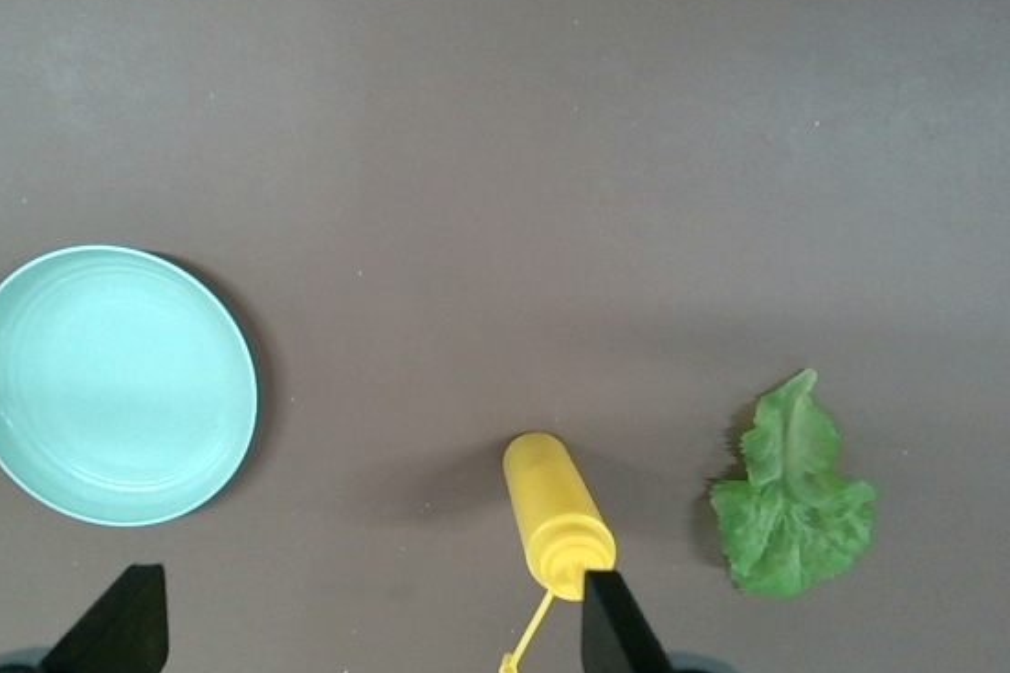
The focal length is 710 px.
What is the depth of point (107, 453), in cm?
50.9
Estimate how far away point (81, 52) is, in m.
0.46
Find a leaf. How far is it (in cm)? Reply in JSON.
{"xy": [796, 521], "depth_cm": 51.0}
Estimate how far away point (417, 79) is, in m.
0.46
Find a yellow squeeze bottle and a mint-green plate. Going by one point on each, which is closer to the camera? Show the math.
Yellow squeeze bottle: at (567, 540), depth: about 37.0 cm
Mint-green plate: at (112, 378), depth: about 49.8 cm
Compare the depths: 37.0 < 49.8
Answer: yellow squeeze bottle
